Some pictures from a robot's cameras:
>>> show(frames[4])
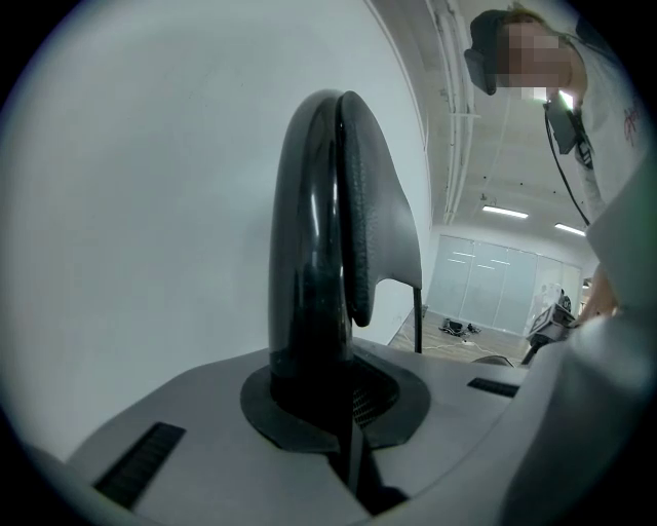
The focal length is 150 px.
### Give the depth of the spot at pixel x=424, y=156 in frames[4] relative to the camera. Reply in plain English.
The spot at pixel x=424, y=156 in frames[4] has a depth from the camera of 1.3 m.

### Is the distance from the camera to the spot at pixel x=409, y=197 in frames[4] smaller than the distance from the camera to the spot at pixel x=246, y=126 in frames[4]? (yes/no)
no

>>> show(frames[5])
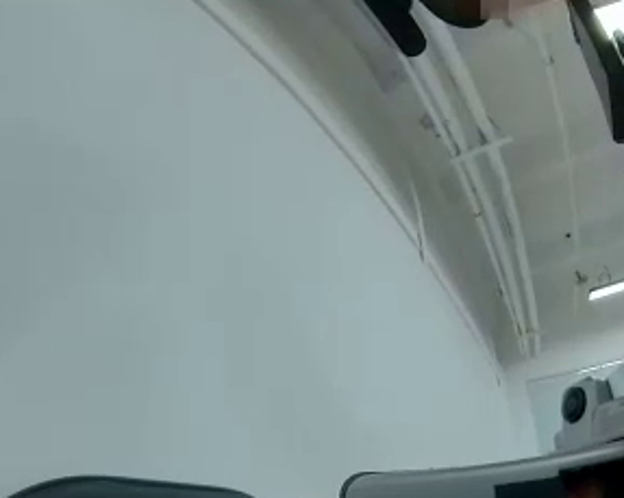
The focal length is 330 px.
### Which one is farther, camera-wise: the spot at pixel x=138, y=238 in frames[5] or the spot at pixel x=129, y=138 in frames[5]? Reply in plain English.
When the spot at pixel x=138, y=238 in frames[5] and the spot at pixel x=129, y=138 in frames[5] are compared by camera distance, the farther is the spot at pixel x=129, y=138 in frames[5].

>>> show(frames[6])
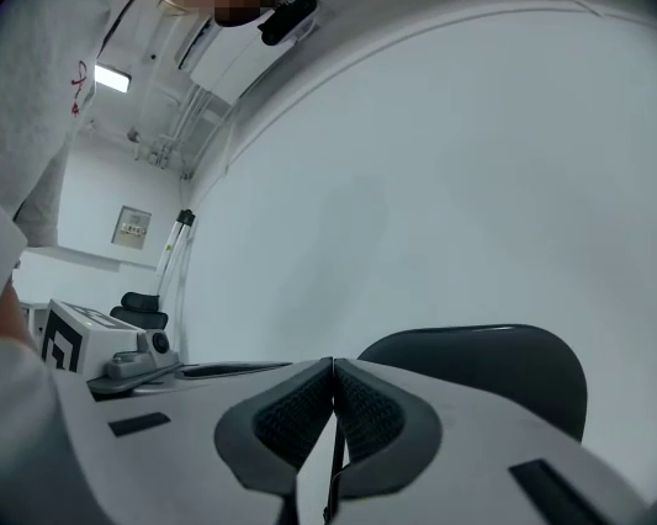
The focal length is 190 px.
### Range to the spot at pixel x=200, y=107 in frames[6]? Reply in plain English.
From the lens, the spot at pixel x=200, y=107 in frames[6] is about 1.6 m away.

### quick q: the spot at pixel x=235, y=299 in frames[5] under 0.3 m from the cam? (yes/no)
no

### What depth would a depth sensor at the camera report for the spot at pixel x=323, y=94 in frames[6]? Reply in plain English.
From where the picture was taken, the spot at pixel x=323, y=94 in frames[6] is about 0.7 m away.

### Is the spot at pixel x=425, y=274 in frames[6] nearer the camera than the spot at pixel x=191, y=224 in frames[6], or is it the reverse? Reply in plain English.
Between the spot at pixel x=425, y=274 in frames[6] and the spot at pixel x=191, y=224 in frames[6], the one that comes first in depth is the spot at pixel x=425, y=274 in frames[6].

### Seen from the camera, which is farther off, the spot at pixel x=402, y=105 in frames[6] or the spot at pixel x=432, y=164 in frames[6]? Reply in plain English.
Measured from the camera, the farther of the spot at pixel x=402, y=105 in frames[6] and the spot at pixel x=432, y=164 in frames[6] is the spot at pixel x=402, y=105 in frames[6].

